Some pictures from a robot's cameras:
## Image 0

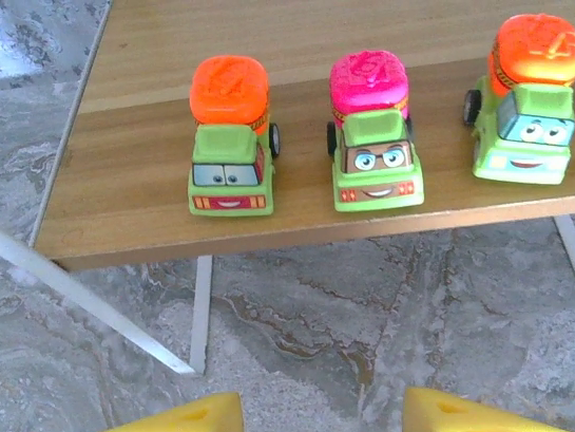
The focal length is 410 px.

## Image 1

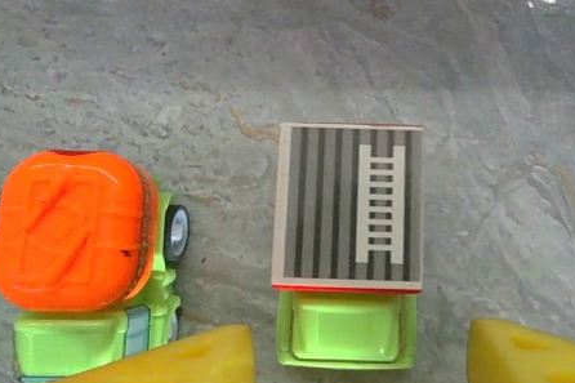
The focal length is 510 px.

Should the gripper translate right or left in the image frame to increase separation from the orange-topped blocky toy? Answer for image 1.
Right.
